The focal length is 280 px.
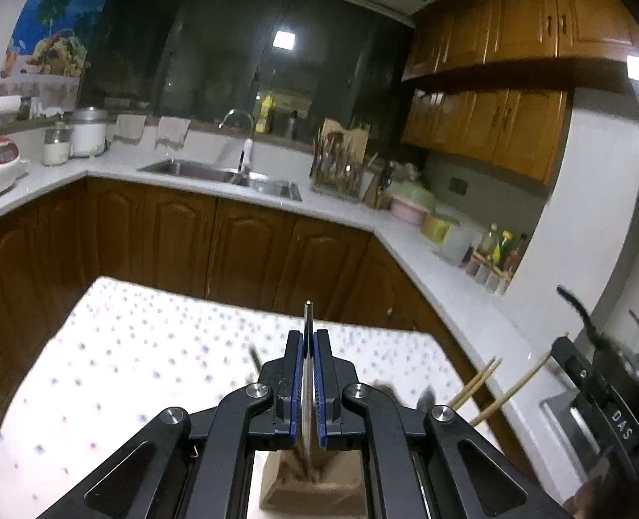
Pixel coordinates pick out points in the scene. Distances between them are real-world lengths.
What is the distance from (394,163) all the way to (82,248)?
1.943 metres

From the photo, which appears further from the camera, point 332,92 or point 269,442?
point 332,92

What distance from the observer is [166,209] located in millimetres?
1072

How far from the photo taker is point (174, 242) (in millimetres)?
1146

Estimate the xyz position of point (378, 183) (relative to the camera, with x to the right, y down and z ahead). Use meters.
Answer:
(0.349, -0.444, 1.546)

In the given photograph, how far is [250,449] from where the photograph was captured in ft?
0.196

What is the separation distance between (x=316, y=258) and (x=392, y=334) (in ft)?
2.412

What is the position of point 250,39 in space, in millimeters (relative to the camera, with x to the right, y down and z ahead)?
(-427, -1461, 1350)

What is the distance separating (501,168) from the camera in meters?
0.867

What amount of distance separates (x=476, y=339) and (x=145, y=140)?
6.262 feet

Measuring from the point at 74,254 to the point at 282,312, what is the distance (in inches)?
44.79

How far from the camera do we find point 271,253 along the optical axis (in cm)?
124.5

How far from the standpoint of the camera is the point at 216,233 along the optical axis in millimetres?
1163

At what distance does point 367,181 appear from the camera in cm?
166.6

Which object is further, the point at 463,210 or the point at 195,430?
the point at 463,210

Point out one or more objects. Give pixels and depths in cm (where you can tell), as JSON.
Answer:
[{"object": "brown holder", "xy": [314, 488], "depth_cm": 16.6}, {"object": "thin metal utensil", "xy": [307, 376]}]

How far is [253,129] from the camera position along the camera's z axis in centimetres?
143.5

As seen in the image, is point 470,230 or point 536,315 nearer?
point 536,315
